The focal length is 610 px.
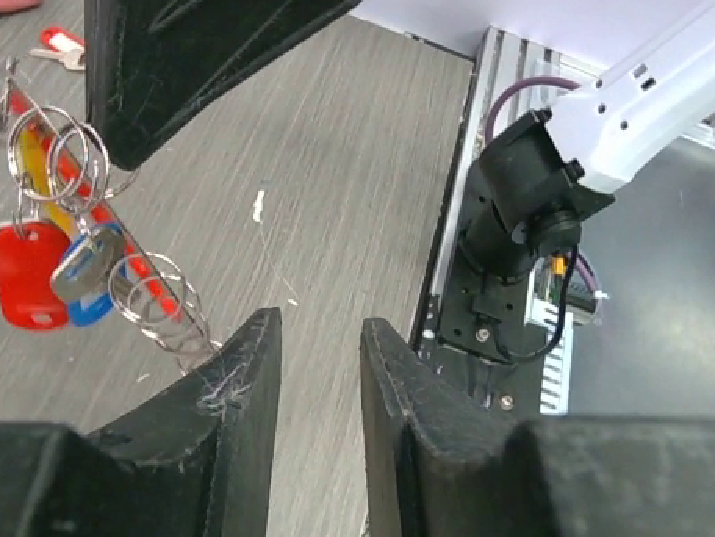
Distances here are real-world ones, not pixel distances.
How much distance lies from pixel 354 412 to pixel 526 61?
462 mm

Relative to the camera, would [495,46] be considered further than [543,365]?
Yes

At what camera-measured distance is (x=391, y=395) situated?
0.094 meters

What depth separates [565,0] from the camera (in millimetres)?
665

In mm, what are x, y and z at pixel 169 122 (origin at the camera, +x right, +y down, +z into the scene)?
(-48, -37, 154)

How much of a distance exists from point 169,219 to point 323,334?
152 millimetres

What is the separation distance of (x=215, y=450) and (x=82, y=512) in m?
0.033

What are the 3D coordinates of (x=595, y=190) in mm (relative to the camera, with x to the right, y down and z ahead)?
(157, -52, 413)

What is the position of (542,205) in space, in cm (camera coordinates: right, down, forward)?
(12.4, -4.3, 42.0)

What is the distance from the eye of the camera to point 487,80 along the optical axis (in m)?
0.662

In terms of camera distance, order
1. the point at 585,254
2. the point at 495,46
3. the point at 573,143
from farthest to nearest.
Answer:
1. the point at 495,46
2. the point at 585,254
3. the point at 573,143

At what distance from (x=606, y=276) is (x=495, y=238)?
0.490ft

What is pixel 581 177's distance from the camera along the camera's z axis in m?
0.404

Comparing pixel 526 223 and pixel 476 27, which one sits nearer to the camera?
pixel 526 223

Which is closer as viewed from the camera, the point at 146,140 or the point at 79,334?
the point at 146,140

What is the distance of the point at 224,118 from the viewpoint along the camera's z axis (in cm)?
54.4

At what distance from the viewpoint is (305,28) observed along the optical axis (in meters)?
0.150

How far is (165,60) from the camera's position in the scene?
0.468 ft

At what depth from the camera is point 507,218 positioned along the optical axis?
440 mm

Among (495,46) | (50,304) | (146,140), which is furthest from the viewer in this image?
(495,46)

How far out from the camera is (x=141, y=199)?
0.483 meters

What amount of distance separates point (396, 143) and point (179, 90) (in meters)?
0.449

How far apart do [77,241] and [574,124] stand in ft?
1.117
